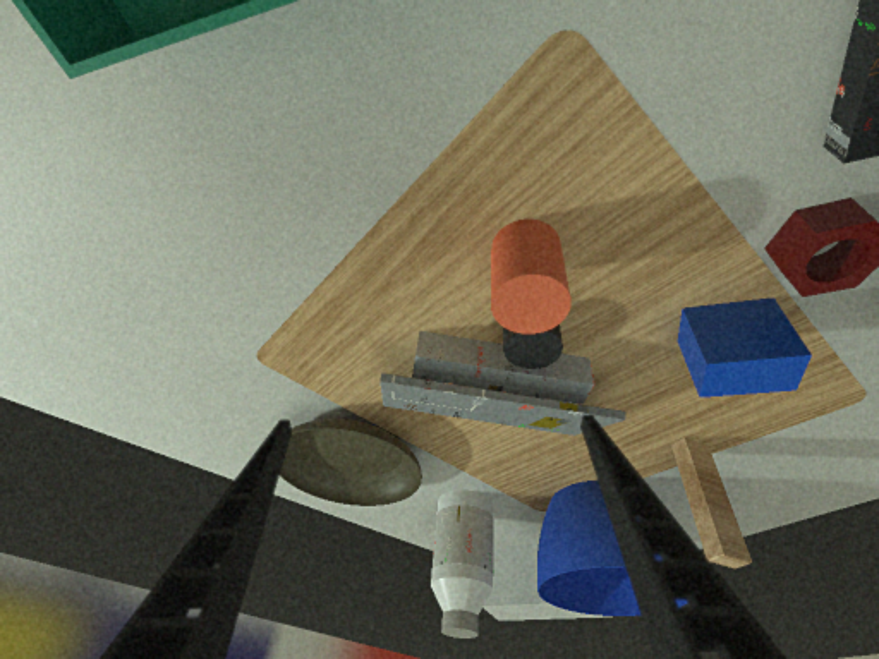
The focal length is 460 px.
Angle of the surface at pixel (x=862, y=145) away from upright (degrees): 90 deg
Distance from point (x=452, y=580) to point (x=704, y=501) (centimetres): 20.7 centimetres
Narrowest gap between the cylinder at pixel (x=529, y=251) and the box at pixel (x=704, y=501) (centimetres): 19.6 centimetres
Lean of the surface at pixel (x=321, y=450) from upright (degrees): 90 deg
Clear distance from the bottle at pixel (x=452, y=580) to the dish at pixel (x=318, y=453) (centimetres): 4.5 centimetres
